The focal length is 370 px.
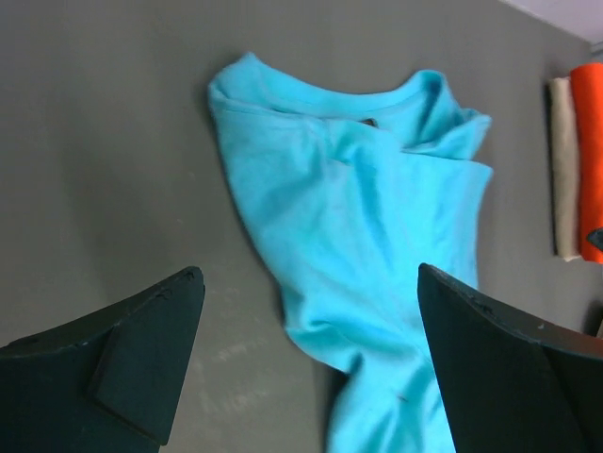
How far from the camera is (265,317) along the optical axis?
0.704 feet

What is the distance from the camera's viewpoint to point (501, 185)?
0.398 metres

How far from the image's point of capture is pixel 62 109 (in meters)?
0.154

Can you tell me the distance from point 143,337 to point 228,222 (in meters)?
0.109

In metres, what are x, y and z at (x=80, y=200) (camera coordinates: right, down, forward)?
(-0.098, -0.012, 0.158)

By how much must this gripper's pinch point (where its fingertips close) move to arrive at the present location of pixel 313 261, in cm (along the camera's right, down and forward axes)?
(0.3, 0.1, 7.1)

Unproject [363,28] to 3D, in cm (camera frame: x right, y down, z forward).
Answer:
(4.2, -14.5, 26.7)

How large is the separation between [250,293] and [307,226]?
5.1 cm

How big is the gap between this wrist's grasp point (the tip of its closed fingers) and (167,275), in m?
0.076

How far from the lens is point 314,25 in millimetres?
239

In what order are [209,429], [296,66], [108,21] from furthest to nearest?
[296,66] > [209,429] > [108,21]

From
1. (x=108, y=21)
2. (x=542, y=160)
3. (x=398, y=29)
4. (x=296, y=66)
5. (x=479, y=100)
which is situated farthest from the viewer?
(x=542, y=160)

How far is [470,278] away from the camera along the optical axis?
33.9cm

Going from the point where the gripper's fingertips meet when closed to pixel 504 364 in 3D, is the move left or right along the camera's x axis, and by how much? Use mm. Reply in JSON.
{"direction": "right", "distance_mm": 43}

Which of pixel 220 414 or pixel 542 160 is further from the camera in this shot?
pixel 542 160

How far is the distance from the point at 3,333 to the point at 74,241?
0.140ft

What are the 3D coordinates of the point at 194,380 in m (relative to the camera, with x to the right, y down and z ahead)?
(-0.057, 0.079, 0.188)

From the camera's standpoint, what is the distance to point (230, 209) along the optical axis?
0.662ft

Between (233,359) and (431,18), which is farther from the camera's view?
(431,18)

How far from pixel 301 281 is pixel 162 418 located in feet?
0.373

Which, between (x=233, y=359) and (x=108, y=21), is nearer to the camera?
(x=108, y=21)

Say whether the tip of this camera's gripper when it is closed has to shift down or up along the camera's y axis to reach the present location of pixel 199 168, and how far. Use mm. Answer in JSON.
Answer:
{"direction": "up", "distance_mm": 50}

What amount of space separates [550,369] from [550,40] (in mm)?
579

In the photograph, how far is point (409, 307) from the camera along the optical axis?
0.901 ft

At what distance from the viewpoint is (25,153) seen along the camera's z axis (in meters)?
0.147

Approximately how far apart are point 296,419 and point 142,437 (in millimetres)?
149

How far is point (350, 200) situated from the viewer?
0.241 m
